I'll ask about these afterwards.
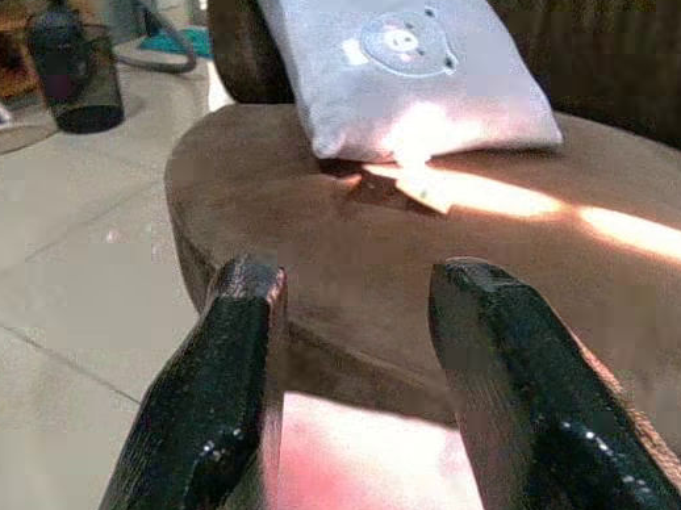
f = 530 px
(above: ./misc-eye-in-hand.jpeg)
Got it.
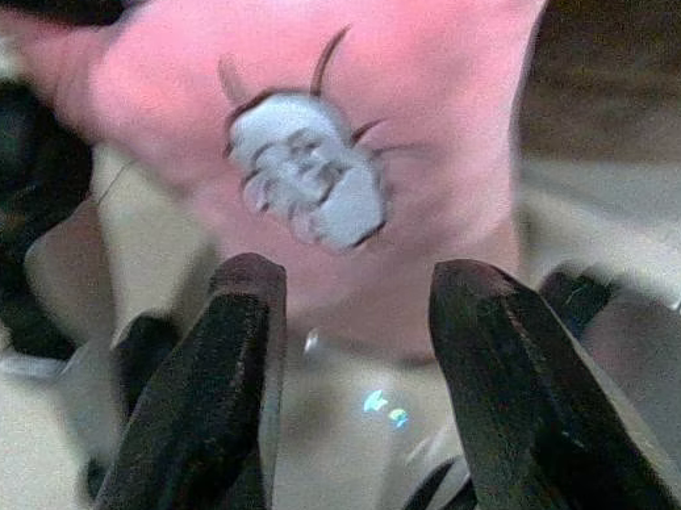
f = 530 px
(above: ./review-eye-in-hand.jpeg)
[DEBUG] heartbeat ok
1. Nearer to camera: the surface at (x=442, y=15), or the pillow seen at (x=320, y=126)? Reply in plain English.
the surface at (x=442, y=15)
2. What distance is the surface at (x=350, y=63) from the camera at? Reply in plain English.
0.20 m, roughly.
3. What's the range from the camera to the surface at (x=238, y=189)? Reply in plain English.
The depth is 0.26 m.
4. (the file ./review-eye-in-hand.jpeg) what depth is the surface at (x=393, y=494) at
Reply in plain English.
Looks like 0.54 m.
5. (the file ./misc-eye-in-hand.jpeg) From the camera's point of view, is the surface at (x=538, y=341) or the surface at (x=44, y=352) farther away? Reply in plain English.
It's the surface at (x=44, y=352).
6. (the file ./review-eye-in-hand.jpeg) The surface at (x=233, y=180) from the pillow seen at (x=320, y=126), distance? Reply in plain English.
0.06 m or so.
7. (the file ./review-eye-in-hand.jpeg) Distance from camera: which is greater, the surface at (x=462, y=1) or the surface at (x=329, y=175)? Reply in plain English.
The surface at (x=329, y=175) is more distant.
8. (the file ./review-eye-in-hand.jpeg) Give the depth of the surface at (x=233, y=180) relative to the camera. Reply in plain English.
I'd estimate 0.25 m.
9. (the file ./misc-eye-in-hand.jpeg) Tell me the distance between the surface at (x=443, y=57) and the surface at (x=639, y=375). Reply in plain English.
Somewhere around 0.29 m.
